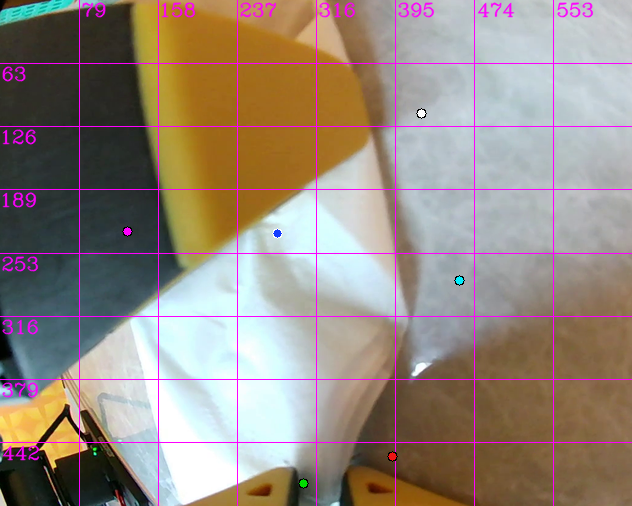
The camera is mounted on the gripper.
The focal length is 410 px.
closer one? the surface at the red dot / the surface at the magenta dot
the surface at the magenta dot
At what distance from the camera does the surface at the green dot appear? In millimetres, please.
83 mm
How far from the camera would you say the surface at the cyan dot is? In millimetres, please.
64 mm
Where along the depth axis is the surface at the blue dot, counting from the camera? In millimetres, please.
83 mm
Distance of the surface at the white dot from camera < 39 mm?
no
